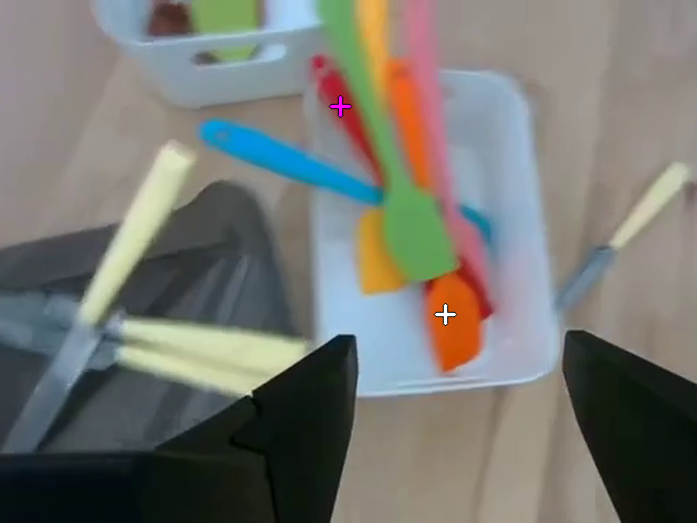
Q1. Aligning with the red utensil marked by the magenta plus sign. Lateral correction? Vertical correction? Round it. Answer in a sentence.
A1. Jog 5 cm to the left and 5 cm up.

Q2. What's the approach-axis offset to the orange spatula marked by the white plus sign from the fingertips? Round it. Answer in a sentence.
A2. That'd be 20 cm.

